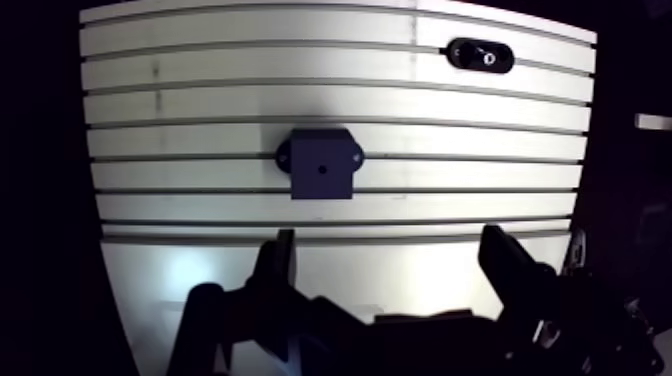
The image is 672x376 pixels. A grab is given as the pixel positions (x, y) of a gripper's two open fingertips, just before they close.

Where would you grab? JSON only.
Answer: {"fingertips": [[285, 163], [356, 162]]}

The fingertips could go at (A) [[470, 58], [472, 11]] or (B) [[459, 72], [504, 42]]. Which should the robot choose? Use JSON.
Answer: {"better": "B", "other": "finger_hits_object"}

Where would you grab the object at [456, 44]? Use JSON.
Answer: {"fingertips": [[485, 78], [487, 36]]}

